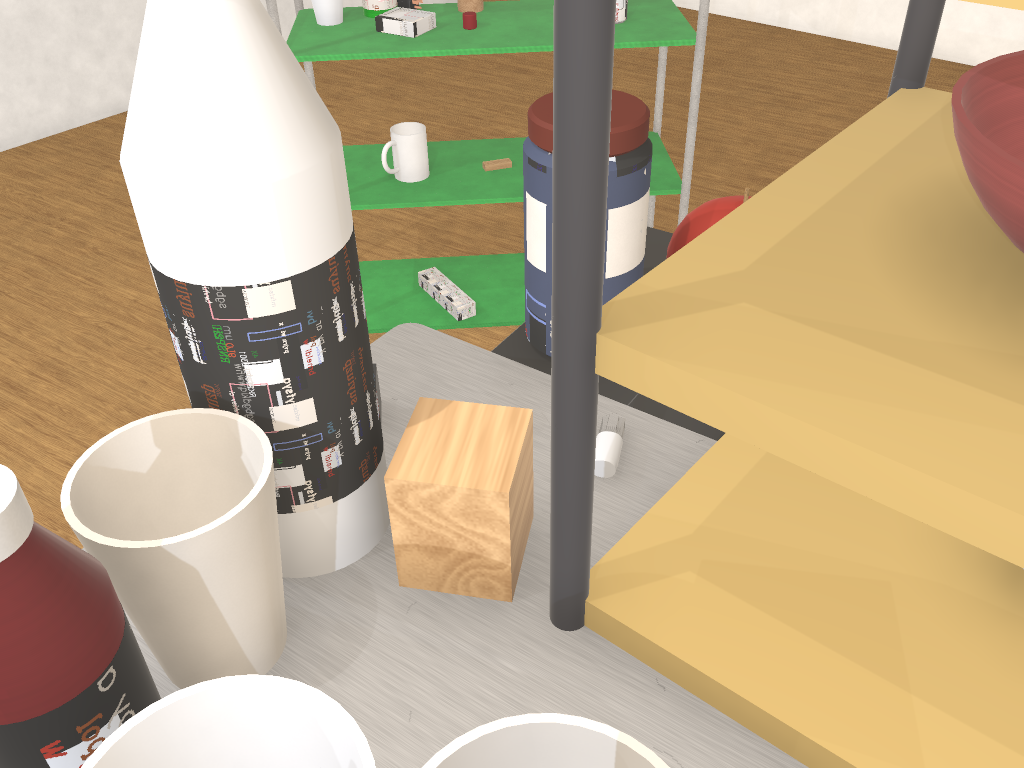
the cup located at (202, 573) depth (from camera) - 0.313m.
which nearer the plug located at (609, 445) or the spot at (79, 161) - The plug located at (609, 445).
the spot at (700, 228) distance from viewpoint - 0.520m.
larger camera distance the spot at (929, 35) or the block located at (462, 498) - The spot at (929, 35).
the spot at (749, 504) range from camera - 0.419m.
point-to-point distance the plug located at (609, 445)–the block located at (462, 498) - 0.117m.
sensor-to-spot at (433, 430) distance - 0.388m.
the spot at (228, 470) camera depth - 0.363m.
